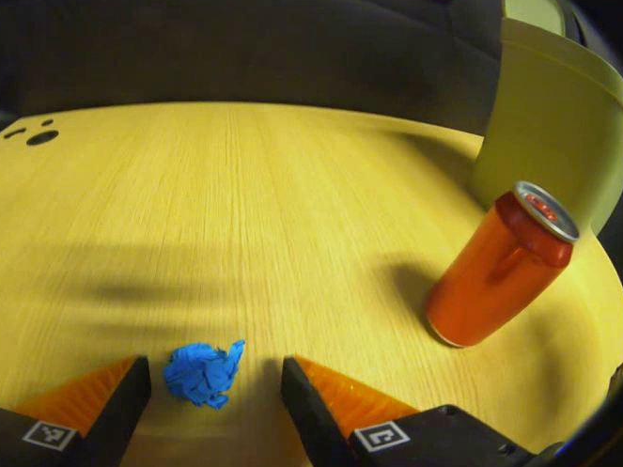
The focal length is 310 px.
**Question:** Can the camera see the wooden desktop right now? Format: JSON
**Answer:** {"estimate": true}

**Question:** Based on this photo, what's the distance between the spot at (228, 212) and the spot at (421, 167), in metres? Format: JSON
**Answer:** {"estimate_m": 0.301}

